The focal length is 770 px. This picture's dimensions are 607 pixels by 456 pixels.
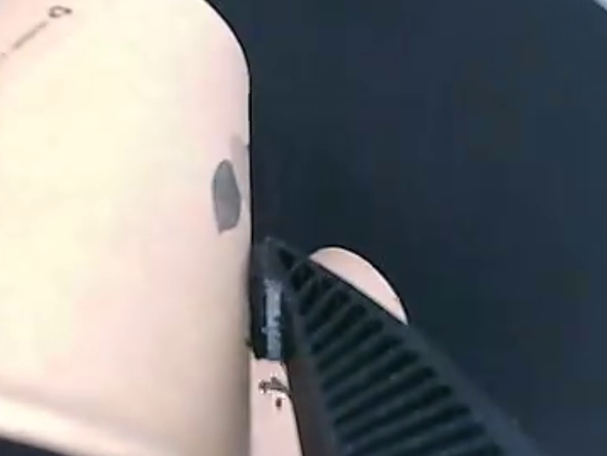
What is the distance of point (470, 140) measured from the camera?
381mm

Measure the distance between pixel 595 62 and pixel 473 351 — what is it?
0.592 feet

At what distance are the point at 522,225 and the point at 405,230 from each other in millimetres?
69

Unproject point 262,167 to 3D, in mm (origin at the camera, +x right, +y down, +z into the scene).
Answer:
(-18, -26, 332)

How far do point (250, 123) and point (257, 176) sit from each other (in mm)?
24

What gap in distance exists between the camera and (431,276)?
361 millimetres

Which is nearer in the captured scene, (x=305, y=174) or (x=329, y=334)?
(x=329, y=334)

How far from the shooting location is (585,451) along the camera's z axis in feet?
1.27

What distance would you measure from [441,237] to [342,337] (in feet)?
0.88

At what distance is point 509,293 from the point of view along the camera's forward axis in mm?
378

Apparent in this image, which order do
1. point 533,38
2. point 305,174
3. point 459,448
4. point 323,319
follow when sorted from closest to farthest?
1. point 459,448
2. point 323,319
3. point 305,174
4. point 533,38

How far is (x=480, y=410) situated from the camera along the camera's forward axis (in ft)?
0.30

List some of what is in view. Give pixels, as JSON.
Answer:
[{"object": "paper cup", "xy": [31, 266]}]

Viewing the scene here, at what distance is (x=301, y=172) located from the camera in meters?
0.34

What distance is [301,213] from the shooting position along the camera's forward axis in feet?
1.11

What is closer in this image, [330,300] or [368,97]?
[330,300]

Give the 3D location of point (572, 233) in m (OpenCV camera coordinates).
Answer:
(0.138, 0.003, 0.400)

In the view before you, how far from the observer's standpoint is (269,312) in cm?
12.1
